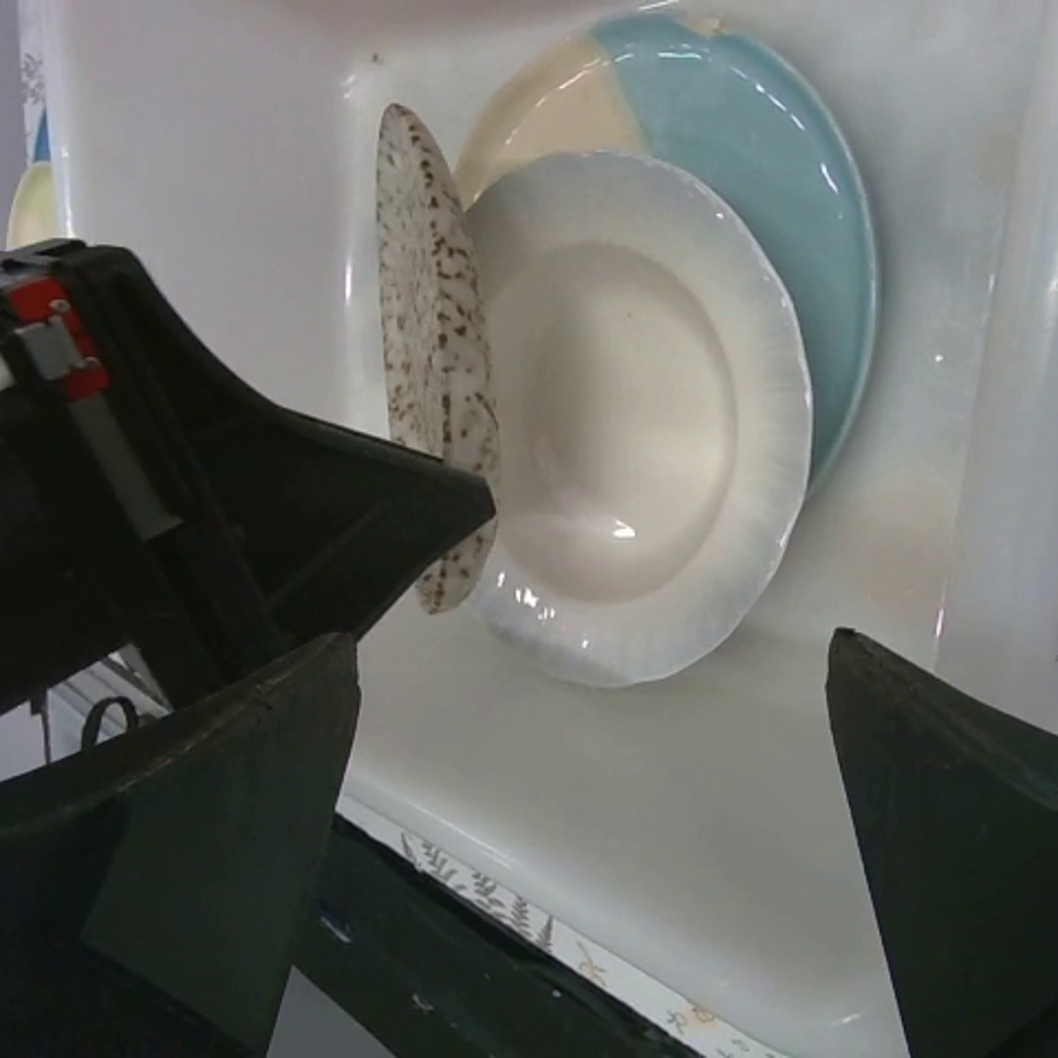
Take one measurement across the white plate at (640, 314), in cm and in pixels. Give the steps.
True span ≈ 16.9 cm
Opposite edges: (637, 157), (643, 679)
Span in pixels = √((643 - 637)² + (679 - 157)²) = 522 px
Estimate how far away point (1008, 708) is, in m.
0.154
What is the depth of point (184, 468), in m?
0.165
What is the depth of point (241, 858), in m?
0.100
